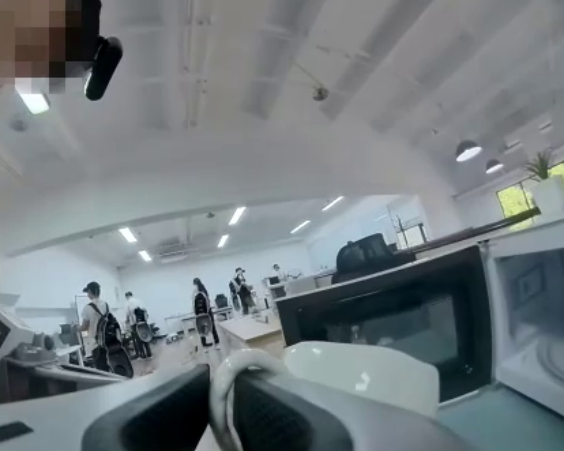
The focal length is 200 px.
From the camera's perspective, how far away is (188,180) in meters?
2.569

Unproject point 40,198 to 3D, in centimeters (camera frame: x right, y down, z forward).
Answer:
(-306.3, -57.2, 156.1)

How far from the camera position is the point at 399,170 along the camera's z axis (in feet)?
15.292

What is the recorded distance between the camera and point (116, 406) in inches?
1.36

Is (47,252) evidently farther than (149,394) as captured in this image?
Yes

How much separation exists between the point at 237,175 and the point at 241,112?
1034 mm

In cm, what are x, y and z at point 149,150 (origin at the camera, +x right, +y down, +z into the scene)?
(-173.3, -111.3, 241.6)

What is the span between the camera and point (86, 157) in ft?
6.490

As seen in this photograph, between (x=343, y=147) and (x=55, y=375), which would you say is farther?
(x=343, y=147)

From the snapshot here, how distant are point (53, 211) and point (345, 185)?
4568 millimetres

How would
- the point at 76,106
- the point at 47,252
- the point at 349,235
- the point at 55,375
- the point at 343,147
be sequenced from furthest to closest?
the point at 349,235
the point at 343,147
the point at 47,252
the point at 76,106
the point at 55,375

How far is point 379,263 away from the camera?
112.6 centimetres

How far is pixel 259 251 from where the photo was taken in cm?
513.6

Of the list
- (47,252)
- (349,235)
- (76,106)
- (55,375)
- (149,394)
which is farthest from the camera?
(349,235)

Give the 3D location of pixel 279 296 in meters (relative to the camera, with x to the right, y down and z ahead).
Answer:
(-0.002, 0.613, 1.738)

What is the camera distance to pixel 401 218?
4.960 metres

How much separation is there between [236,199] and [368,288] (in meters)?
2.656

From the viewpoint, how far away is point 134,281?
365.5 cm

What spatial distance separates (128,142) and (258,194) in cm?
198.2

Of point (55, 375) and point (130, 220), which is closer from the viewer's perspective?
point (55, 375)

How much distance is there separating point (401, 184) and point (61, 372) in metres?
5.462

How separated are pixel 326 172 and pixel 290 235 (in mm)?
2127

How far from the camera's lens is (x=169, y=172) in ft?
8.129
